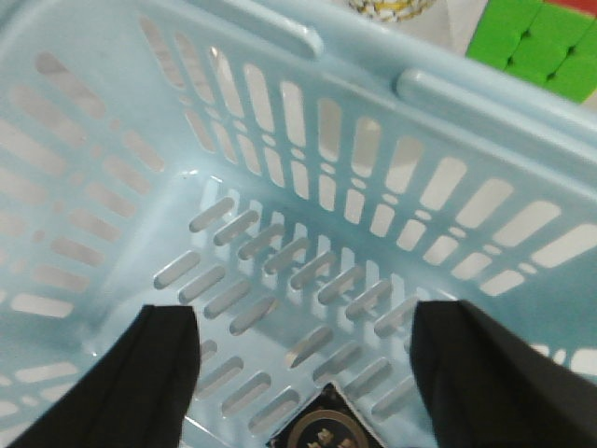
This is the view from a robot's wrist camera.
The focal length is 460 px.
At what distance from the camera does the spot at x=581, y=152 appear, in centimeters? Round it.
~15 centimeters

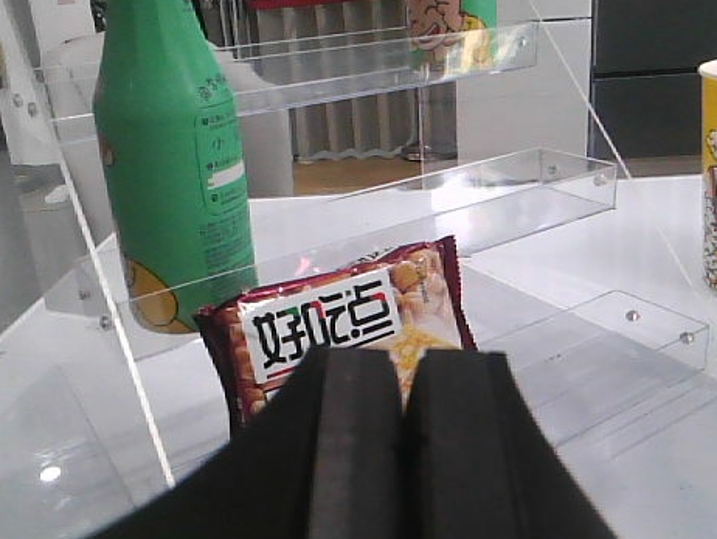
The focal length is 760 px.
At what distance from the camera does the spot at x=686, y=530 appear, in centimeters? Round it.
~37 centimeters

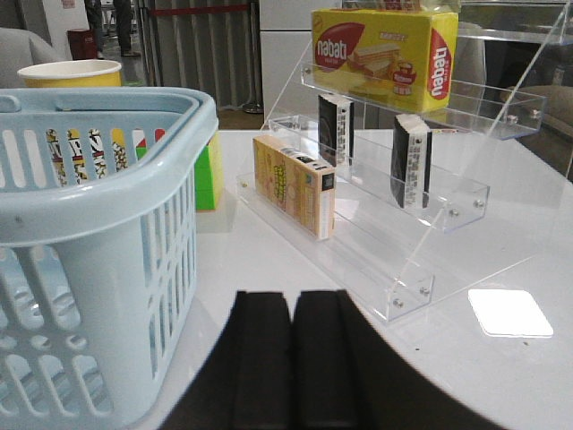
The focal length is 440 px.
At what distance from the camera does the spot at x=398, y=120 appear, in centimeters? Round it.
~40 centimeters

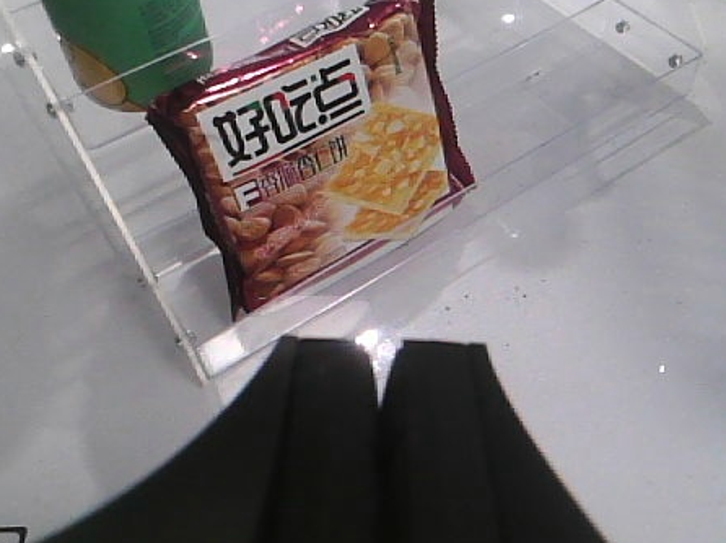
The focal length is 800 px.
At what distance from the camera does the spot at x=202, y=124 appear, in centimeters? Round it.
~34 centimeters

